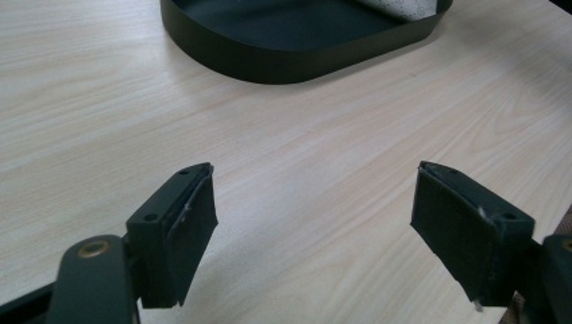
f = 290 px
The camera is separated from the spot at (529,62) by 31.9 cm.
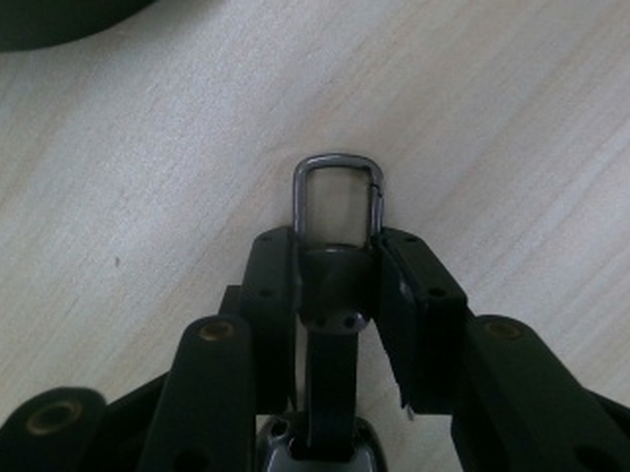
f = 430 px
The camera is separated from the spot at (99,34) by 9.4 cm.
